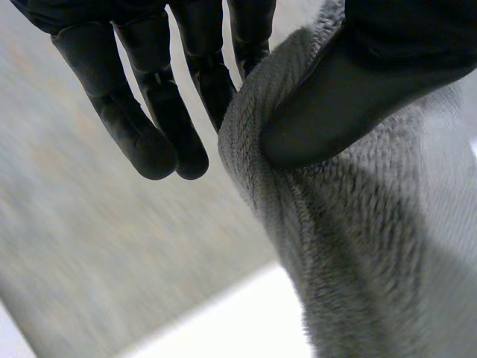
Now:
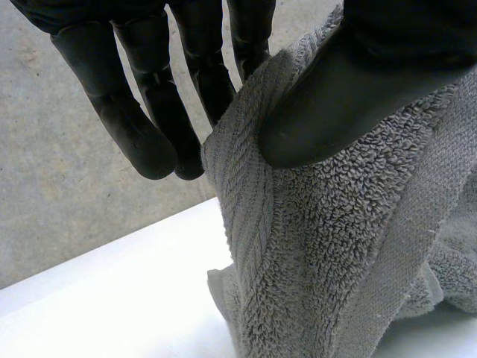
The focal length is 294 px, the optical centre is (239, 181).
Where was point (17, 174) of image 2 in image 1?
[118, 242]
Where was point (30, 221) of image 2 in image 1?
[134, 286]
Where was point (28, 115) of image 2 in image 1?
[121, 184]
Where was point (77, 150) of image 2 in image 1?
[169, 210]
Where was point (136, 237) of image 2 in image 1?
[236, 296]
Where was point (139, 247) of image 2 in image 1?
[244, 314]
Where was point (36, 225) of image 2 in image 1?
[140, 290]
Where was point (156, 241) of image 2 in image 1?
[261, 307]
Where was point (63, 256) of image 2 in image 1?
[166, 317]
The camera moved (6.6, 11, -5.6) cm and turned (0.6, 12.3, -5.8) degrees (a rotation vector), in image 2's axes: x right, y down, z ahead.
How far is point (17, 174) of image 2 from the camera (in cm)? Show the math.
Match in image 1: (118, 242)
Lens distortion: small
With the camera's turn undone = (118, 242) rotated by (-0.6, -12.3, 5.8) degrees = (29, 236)
Disparity in y = 236 - 174 = 62 px
Pixels from centre = 236 - 181 = 55 px
Depth = (focal length · move down - pixels from centre · move ahead) / disparity = (294 · 11 - 55 · (-5.6)) / 62 = (3234 - (-308)) / 62 = 3542 / 62 = 57.1 cm
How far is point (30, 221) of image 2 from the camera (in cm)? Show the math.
Match in image 1: (134, 286)
Lens distortion: small
With the camera's turn undone = (134, 286) rotated by (-0.6, -12.3, 5.8) degrees = (43, 286)
Disparity in y = 286 - 221 = 65 px
Pixels from centre = 286 - 181 = 105 px
Depth = (focal length · move down - pixels from centre · move ahead) / disparity = (294 · 11 - 105 · (-5.6)) / 65 = (3234 - (-588)) / 65 = 3822 / 65 = 58.8 cm
